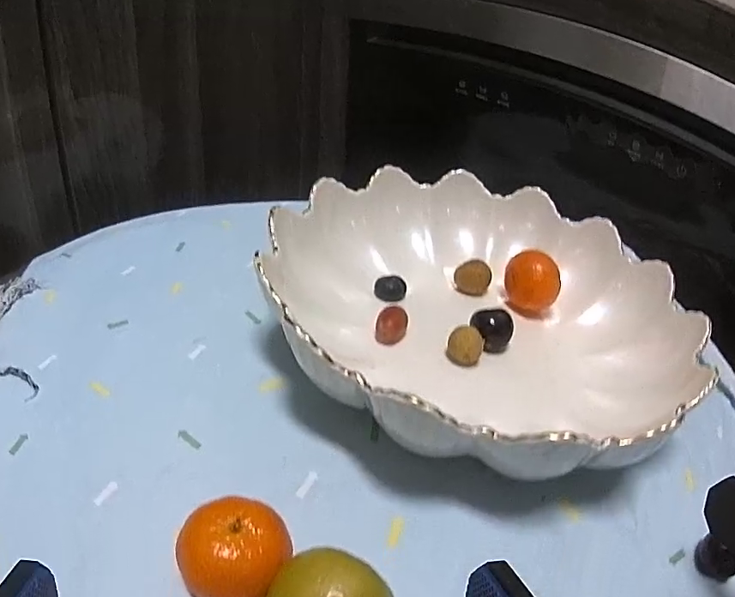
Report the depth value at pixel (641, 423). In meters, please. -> roughly 0.263 meters
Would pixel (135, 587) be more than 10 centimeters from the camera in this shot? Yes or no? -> yes
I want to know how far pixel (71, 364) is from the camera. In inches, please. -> roughly 11.2 inches
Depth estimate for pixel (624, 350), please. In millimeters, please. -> roughly 337 millimeters
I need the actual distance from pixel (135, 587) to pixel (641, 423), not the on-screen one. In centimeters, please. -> roughly 27.1 centimeters
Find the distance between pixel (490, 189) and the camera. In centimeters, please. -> roughly 65.4 centimeters
